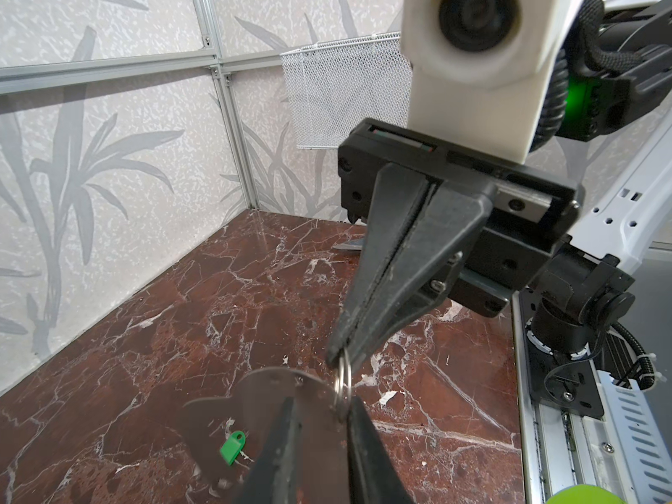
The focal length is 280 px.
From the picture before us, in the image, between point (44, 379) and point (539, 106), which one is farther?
point (44, 379)

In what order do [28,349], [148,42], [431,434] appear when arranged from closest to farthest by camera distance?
1. [431,434]
2. [28,349]
3. [148,42]

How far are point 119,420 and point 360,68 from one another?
0.712 m

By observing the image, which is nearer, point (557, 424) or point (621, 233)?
point (621, 233)

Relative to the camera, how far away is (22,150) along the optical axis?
433 mm

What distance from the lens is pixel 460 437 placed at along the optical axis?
1.112 ft

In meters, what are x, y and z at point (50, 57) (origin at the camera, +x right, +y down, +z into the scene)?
(-0.478, -0.304, 0.448)

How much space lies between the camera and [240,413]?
0.370 meters

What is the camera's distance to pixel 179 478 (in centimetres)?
32.1

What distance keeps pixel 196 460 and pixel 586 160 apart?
0.794m

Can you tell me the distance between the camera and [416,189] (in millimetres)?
117

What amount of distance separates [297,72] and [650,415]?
763 mm

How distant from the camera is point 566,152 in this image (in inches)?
22.49

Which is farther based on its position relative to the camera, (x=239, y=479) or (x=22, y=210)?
(x=22, y=210)

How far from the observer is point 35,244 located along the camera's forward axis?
0.463m

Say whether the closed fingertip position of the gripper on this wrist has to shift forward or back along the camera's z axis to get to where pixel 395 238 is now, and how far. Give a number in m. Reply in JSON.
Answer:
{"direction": "forward", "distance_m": 0.018}

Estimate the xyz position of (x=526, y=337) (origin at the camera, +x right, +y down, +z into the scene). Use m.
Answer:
(0.273, 0.116, 0.424)

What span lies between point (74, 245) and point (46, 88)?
25.4 cm

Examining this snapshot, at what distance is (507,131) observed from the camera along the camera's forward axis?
0.364 feet

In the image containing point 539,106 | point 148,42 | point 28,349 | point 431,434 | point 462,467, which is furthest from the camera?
point 148,42

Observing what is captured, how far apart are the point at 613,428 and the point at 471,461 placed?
16.8cm

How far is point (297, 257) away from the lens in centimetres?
65.2

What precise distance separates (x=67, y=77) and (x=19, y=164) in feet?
0.506

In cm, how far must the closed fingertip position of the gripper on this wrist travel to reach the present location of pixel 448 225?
7.8

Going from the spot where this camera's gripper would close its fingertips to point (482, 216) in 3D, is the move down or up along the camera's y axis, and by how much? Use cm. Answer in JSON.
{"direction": "up", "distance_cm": 6.3}

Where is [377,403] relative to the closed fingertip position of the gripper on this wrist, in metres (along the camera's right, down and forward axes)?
(0.059, 0.135, 0.282)

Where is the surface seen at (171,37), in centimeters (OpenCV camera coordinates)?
(-37.6, -45.9, 62.6)
